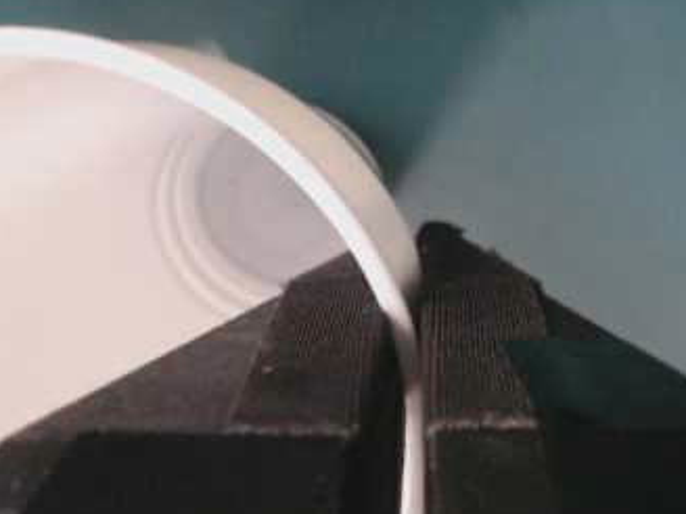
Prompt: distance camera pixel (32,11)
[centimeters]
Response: About 20.5 cm.

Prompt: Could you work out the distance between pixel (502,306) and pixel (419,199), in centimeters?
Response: About 11.1 cm.

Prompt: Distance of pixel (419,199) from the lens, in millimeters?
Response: About 209 mm.

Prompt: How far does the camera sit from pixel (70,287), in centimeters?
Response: About 16.2 cm.

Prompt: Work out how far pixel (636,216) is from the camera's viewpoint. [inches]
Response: About 8.1 in.

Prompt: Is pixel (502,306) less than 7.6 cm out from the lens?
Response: No.

